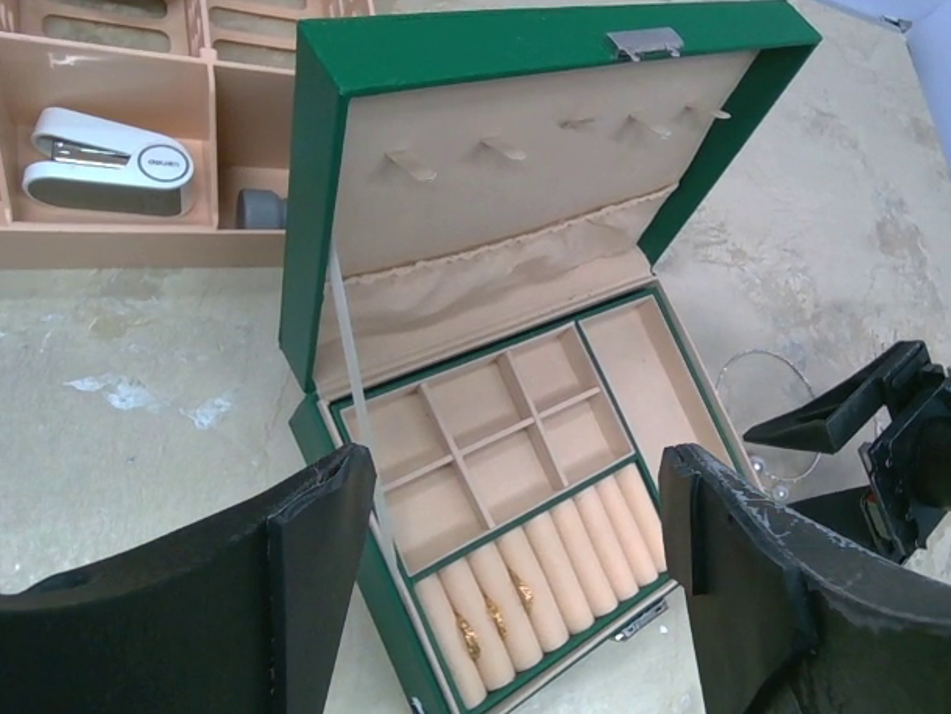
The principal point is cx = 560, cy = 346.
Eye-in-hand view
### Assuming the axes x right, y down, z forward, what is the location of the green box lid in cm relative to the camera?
(-3.5, -7.9, 18.9)

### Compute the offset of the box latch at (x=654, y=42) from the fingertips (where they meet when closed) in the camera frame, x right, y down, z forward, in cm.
(4.0, -13.0, 8.3)

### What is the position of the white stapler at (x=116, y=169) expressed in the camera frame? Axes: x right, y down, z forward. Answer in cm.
(-20.0, -8.0, 29.9)

